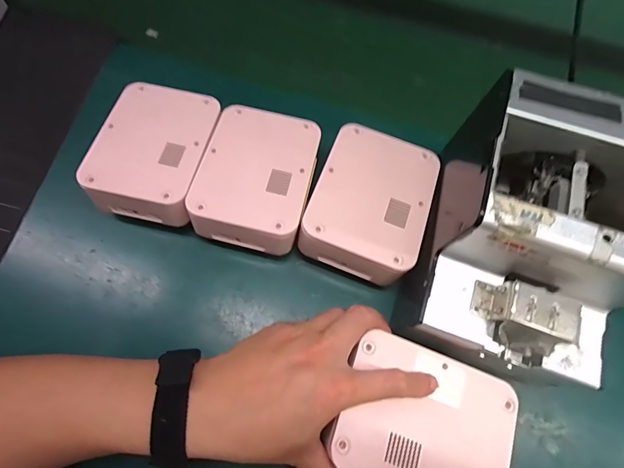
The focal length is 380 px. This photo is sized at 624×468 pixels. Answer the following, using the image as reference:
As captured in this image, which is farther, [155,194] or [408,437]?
[155,194]

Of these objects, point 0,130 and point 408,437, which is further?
point 0,130

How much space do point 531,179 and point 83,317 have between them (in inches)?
15.73

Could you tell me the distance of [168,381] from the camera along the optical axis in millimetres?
230

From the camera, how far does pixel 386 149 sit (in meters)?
0.36

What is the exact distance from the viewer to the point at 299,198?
326mm

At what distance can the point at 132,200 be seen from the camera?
324mm

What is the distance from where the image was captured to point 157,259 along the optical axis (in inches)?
13.94

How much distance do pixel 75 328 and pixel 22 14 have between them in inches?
15.76

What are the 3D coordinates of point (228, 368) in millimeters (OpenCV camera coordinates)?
(-57, 89, 254)

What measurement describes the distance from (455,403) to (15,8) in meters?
0.63

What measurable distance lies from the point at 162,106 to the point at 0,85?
0.688ft

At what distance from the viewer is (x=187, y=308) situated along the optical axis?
36.6 cm

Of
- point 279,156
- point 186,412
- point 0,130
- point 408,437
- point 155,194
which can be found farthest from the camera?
point 0,130

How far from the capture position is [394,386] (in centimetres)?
25.6

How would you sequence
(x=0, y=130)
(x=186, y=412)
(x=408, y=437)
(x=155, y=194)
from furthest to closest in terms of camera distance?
(x=0, y=130) → (x=155, y=194) → (x=408, y=437) → (x=186, y=412)

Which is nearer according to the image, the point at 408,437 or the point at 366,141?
the point at 408,437

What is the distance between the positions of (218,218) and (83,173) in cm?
12.5

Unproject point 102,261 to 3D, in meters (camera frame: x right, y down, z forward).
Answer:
(-0.202, 0.025, 0.350)

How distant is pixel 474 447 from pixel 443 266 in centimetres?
12.9

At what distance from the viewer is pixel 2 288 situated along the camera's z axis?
0.33 metres

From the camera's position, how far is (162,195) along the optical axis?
311mm

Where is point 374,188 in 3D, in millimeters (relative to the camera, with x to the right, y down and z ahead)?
(54, -40, 338)
